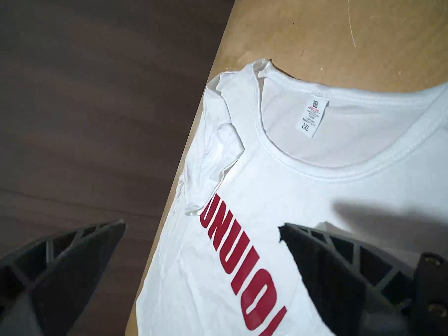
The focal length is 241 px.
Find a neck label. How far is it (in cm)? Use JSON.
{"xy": [311, 118], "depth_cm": 20.4}
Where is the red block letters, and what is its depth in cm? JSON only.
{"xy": [235, 263], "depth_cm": 26.3}
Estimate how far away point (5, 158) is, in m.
0.91
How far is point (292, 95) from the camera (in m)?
0.23
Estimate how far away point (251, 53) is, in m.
0.33
